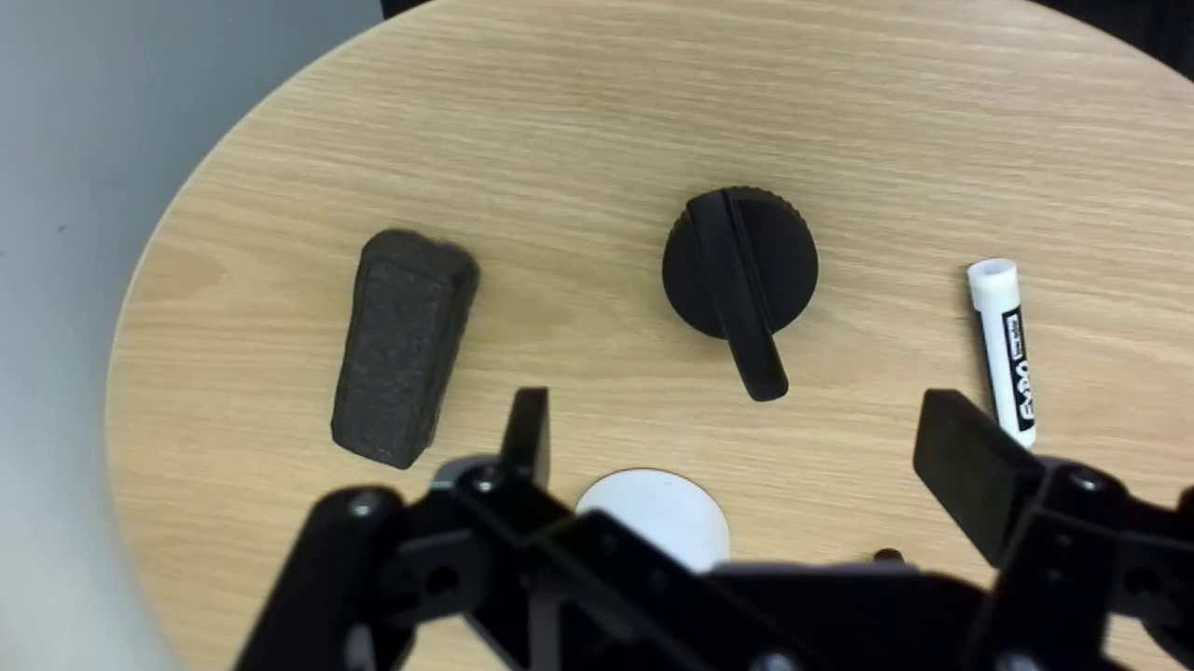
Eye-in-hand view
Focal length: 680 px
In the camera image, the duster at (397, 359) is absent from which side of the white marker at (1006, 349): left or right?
right
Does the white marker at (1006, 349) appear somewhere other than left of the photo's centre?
yes
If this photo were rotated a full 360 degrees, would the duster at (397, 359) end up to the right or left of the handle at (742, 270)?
left
